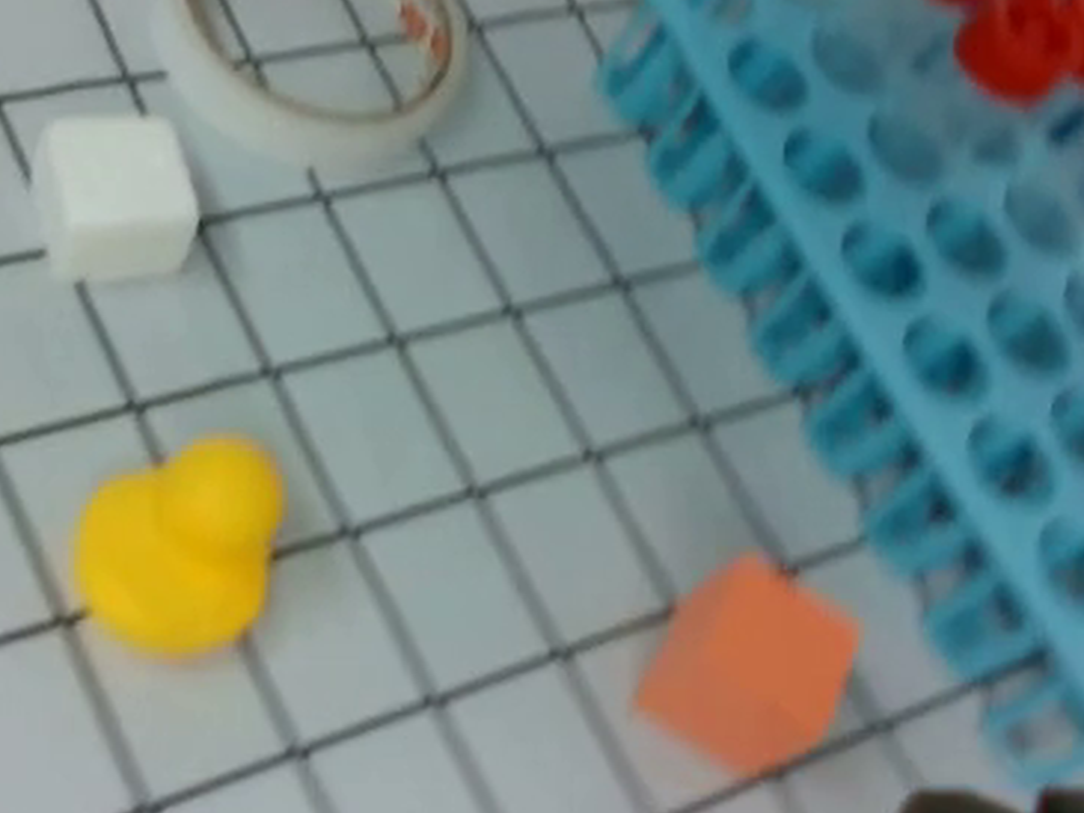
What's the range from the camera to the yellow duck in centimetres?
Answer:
approx. 40.9cm
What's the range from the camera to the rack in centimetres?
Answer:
approx. 48.1cm
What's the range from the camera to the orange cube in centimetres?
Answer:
approx. 42.9cm
